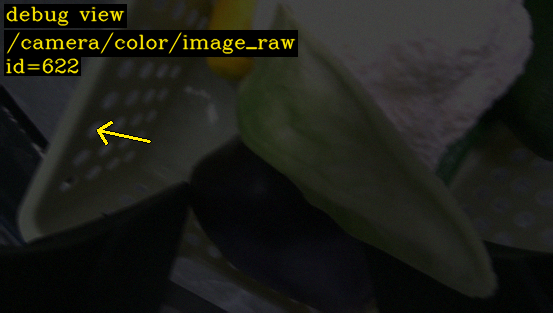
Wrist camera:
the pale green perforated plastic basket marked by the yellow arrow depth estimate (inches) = 4.6
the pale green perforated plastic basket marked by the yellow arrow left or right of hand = left
